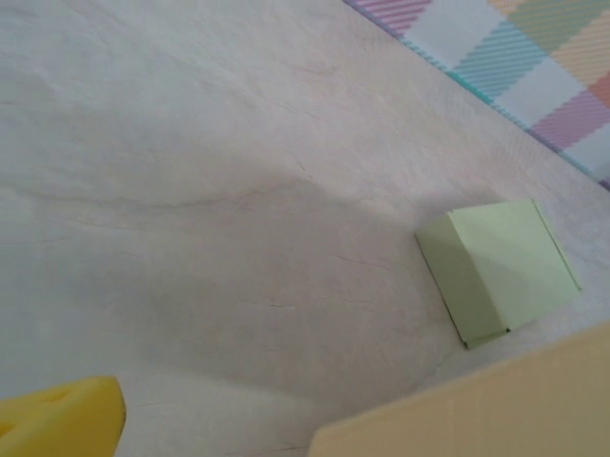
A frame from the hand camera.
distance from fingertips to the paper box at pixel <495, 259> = 27.3 cm
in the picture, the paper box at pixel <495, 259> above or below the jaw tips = above
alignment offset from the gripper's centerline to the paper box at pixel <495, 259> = 14.2 cm right and 8.0 cm down
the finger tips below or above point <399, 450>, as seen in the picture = above
